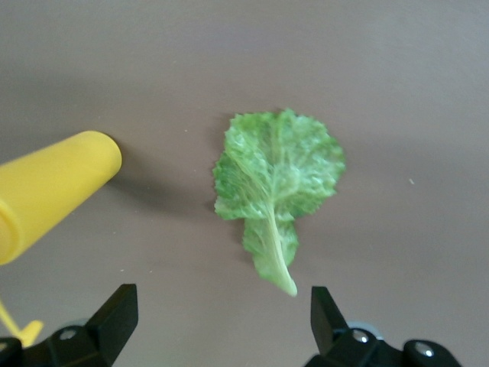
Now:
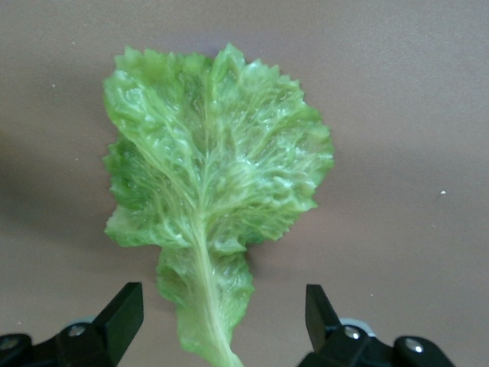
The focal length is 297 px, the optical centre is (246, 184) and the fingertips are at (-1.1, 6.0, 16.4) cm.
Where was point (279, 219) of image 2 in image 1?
[313, 201]
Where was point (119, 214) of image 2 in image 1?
[219, 201]
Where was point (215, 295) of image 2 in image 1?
[279, 245]
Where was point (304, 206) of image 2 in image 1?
[329, 193]
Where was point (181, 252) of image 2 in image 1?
[258, 221]
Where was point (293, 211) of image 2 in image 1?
[322, 196]
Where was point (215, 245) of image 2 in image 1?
[278, 216]
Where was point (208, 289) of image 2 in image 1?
[277, 242]
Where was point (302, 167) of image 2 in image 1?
[327, 171]
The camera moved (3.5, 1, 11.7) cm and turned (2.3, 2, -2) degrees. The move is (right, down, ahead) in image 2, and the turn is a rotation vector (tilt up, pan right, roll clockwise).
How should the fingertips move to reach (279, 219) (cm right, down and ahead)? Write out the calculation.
In image 1: (313, 201)
Lens distortion: small
Corrected for the turn = (313, 201) rotated by (-2.3, -2, 2) degrees = (302, 215)
Disparity in x = 302 − 279 = 23 px
Pixels from centre = 302 − 246 = 56 px
Depth = (focal length × move right − pixels from centre × move ahead) ÷ disparity = (297 × 3.5 − 56 × 11.7) ÷ 23 = (1039.5 − 655.2) ÷ 23 = 384.3 ÷ 23 = 16.7 cm
Right of the camera = (x − centre x) × depth ÷ focal length = (279 − 246) × 16.7 ÷ 297 = 1.9 cm
Down from the camera = (y − centre y) × depth ÷ focal length = (219 − 184) × 16.7 ÷ 297 = 2.0 cm
From the fingertips = (right, down, depth) − fingertips = (1.9, 2.0, 16.7) − (-1.1, 6.0, 16.4) = (3.0, -4.0, 0.3) cm
Would closing now pinch that exact spot? no
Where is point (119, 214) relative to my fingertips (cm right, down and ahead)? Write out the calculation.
In image 1: (219, 201)
Lens distortion: small
Corrected for the turn = (219, 201) rotated by (-2.3, -2, 2) degrees = (208, 212)
Disparity in x = 208 − 119 = 89 px
Pixels from centre = 208 − 246 = -38 px
Depth = (focal length × move right − pixels from centre × move ahead) ÷ disparity = (297 × 3.5 − (-38) × 11.7) ÷ 89 = (1039.5 − (-444.6)) ÷ 89 = 1484.1 ÷ 89 = 16.7 cm
Right of the camera = (x − centre x) × depth ÷ focal length = (119 − 246) × 16.7 ÷ 297 = -7.1 cm
Down from the camera = (y − centre y) × depth ÷ focal length = (214 − 184) × 16.7 ÷ 297 = 1.7 cm
From the fingertips = (right, down, depth) − fingertips = (-7.1, 1.7, 16.7) − (-1.1, 6.0, 16.4) = (-6.0, -4.3, 0.3) cm
Would closing now pinch that exact spot? no
